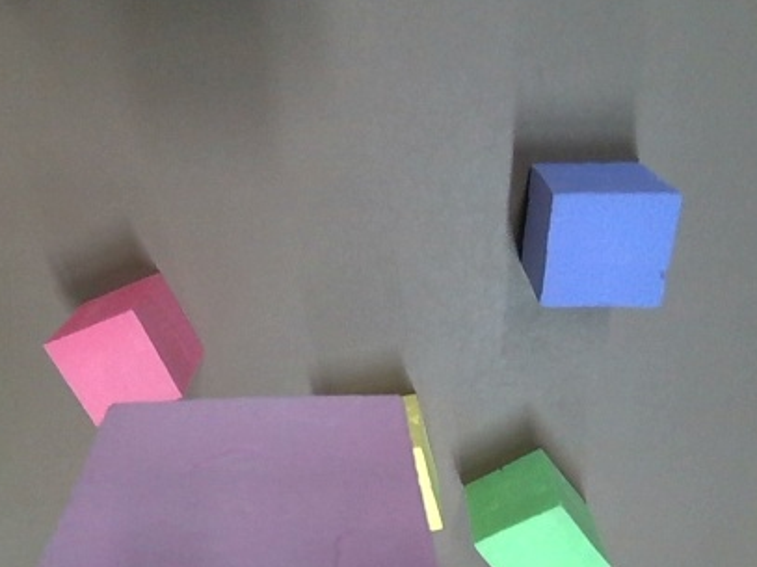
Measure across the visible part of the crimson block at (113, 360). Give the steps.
True size: about 8.0 cm
Edges: (68, 383), (189, 322)
Size in pixels = sqrt((189 - 68)^2 + (383 - 322)^2) = 136 px
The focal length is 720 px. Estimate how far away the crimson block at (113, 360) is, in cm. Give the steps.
Distance = focal length * true size / size in pixels = 720 * 8.0 / 136 = 42.4 cm
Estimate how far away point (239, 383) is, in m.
0.47
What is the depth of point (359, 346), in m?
0.45
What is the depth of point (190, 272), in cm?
43.6
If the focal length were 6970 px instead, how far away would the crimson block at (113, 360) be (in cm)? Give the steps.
Distance = focal length * true size / size in pixels = 6970 * 8.0 / 136 = 410.0 cm
